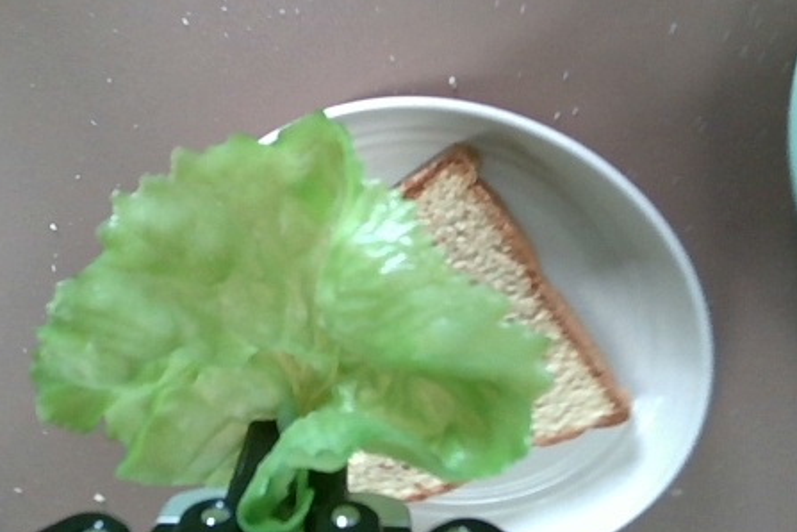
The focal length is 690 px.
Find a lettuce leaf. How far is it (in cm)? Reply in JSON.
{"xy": [264, 282], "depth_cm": 15.0}
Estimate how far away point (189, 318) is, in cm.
15.4
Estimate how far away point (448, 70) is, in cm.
23.5
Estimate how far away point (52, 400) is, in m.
0.168
